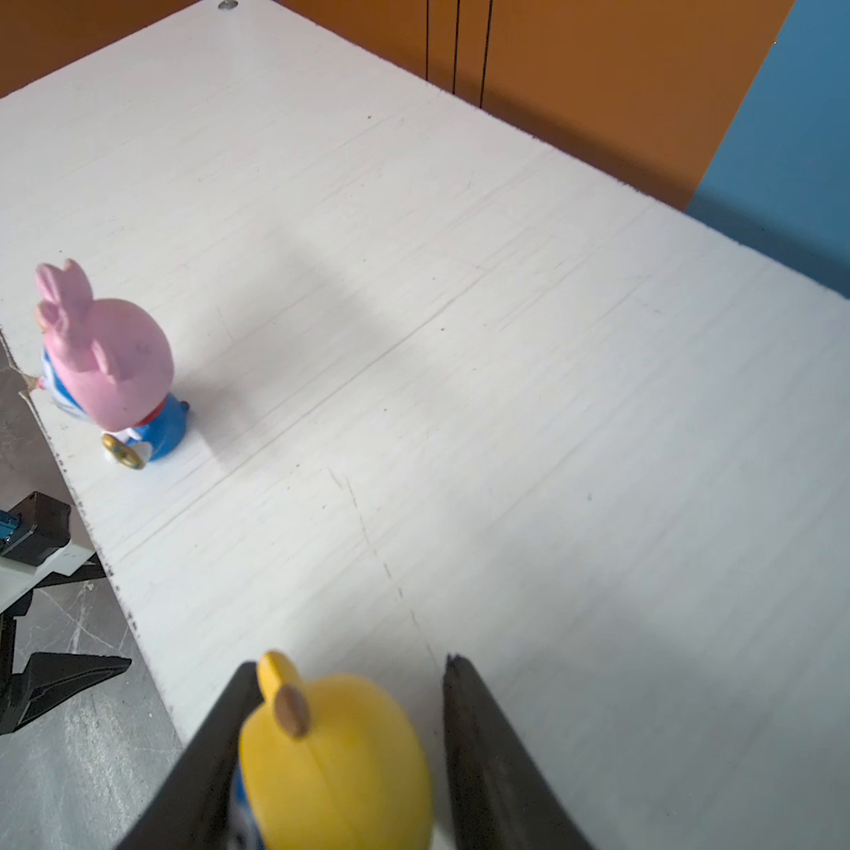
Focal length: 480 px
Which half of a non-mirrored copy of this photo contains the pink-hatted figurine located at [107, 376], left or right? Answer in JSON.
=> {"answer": "left"}
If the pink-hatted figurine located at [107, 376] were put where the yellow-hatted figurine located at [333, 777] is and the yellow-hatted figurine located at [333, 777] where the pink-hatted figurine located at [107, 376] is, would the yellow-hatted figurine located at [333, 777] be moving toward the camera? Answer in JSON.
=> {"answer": "no"}
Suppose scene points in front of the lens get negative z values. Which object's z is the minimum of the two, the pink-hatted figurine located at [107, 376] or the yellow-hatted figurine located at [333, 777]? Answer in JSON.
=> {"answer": "the pink-hatted figurine"}
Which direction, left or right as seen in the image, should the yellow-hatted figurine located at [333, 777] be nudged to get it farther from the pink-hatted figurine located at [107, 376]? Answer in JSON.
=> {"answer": "right"}
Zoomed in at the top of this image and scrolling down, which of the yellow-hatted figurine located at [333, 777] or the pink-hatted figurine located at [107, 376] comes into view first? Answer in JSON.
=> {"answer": "the pink-hatted figurine"}
